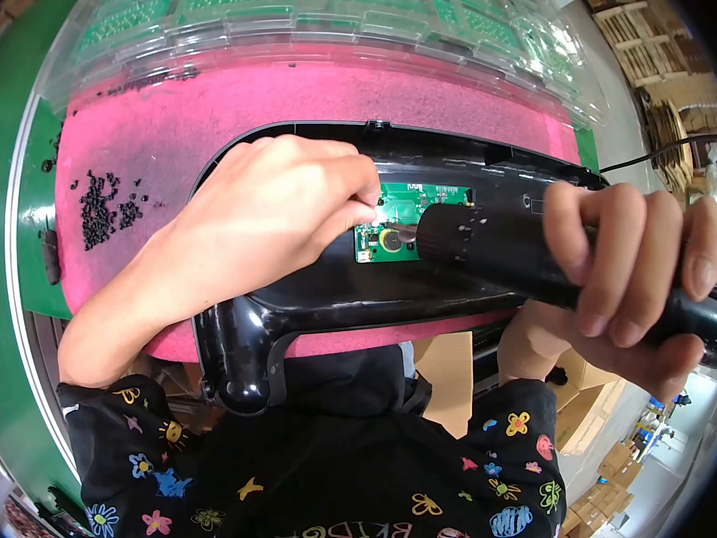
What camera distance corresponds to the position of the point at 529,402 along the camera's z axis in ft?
0.765

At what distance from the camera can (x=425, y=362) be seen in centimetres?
58.8

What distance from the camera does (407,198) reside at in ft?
0.693

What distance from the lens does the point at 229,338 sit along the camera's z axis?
0.627 feet

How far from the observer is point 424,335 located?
24.0 centimetres

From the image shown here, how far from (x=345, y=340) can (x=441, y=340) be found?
1.325 ft

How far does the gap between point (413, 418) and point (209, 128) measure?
15.91 inches

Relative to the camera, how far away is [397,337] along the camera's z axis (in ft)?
0.763

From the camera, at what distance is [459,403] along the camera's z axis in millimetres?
543

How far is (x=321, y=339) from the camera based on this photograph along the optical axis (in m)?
0.218

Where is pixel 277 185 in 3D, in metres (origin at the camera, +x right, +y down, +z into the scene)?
(-0.033, -0.035, 0.109)

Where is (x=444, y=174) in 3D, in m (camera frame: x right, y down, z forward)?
(0.074, -0.079, 0.219)

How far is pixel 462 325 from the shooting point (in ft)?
0.812

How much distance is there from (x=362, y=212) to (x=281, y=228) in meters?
0.072

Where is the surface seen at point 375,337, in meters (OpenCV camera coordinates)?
(0.014, 0.057, 0.228)
